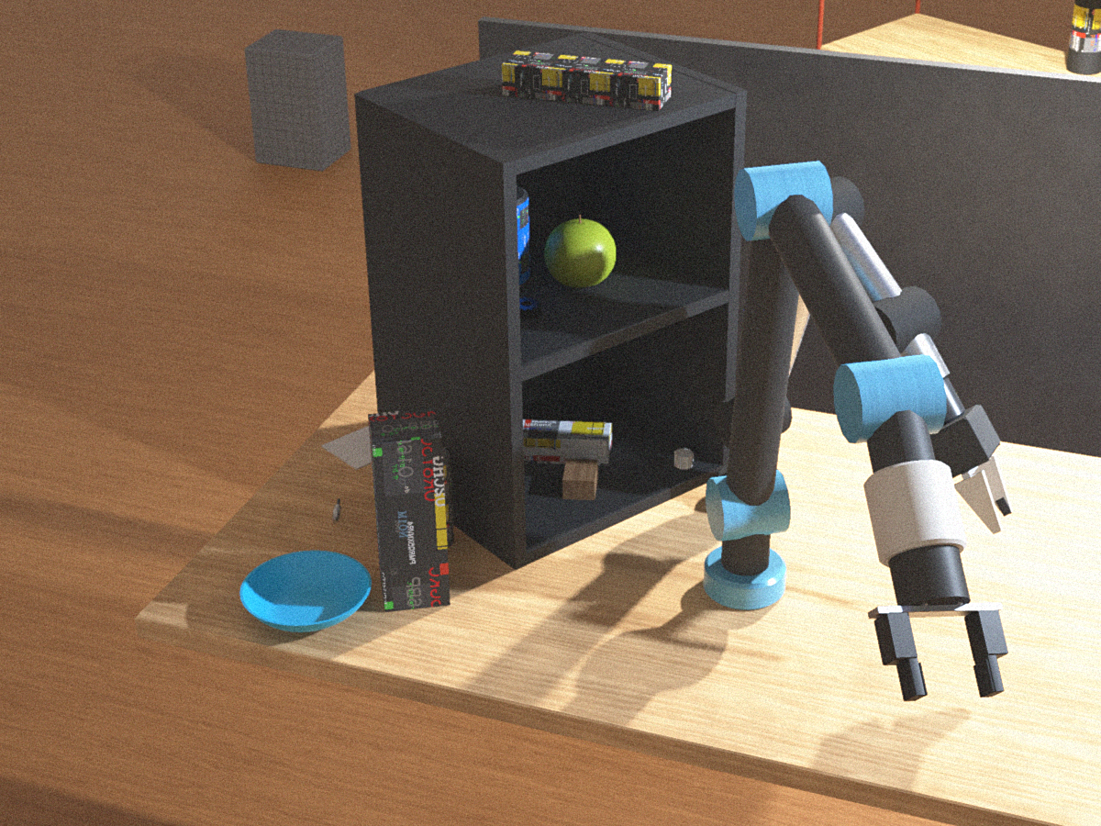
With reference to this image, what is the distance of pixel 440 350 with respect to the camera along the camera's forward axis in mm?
2046

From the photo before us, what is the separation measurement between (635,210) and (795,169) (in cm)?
51.2

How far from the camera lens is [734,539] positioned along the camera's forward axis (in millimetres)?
1968

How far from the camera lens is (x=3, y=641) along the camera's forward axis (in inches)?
122.13

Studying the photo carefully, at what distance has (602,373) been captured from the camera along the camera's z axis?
2.379 m

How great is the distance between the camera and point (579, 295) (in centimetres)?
211.0

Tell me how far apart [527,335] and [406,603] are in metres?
0.326

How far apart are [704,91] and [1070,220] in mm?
744

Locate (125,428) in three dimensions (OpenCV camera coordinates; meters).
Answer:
(-0.878, 0.031, 3.739)

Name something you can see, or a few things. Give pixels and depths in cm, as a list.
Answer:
- bowl (305, 590): 203.5 cm
- block (580, 479): 215.9 cm

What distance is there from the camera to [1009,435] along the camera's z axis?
8.819 ft

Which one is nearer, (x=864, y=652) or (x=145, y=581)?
(x=864, y=652)

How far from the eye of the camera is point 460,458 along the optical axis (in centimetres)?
209.0

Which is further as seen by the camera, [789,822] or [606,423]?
[789,822]

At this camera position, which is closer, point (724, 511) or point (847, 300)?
point (847, 300)

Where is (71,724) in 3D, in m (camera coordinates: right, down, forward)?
(-0.770, 0.500, 2.906)

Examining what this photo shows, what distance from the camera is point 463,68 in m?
2.087

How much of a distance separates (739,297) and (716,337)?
1.934 ft
